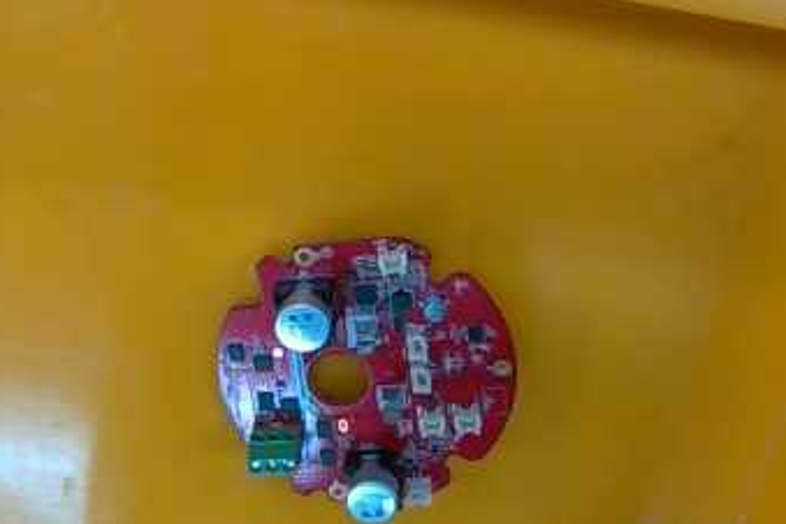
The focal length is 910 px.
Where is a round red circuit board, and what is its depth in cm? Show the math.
Position in the image: (367, 365)
Edge pixels: (228, 311), (501, 433)
Size in the image = √((501 − 228)² + (433 − 311)²) = 299 px
Real size ≈ 9.3 cm
Depth = focal length × real size / size in the image = 910 × 9.3 / 299 = 28.3 cm
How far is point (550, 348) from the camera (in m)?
0.292
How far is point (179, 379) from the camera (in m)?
0.289
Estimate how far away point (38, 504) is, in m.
0.303
